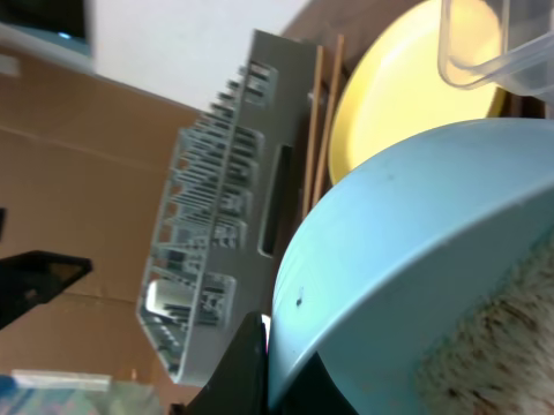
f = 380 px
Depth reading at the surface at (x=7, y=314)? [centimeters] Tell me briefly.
The z-distance from the camera to the surface at (x=7, y=314) is 35.1 cm.

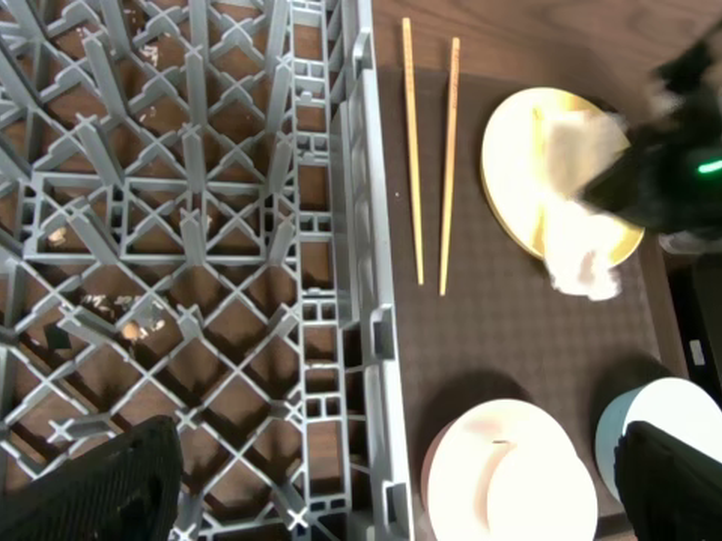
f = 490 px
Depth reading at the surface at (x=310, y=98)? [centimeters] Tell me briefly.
The z-distance from the camera to the surface at (x=310, y=98) is 39.7 cm.

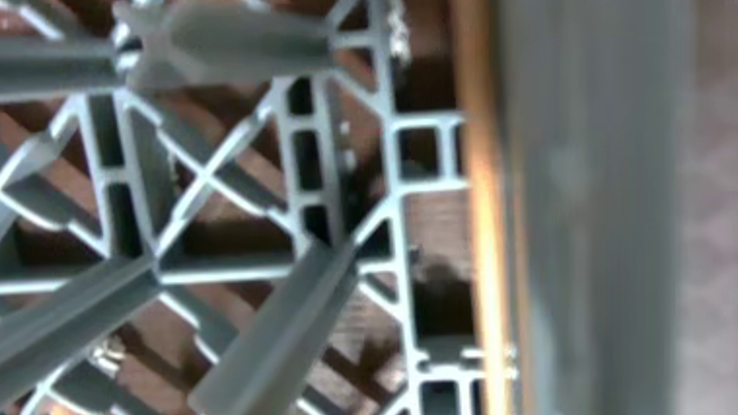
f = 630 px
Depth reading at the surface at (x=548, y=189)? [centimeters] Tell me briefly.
The z-distance from the camera to the surface at (x=548, y=189) is 15.6 cm.

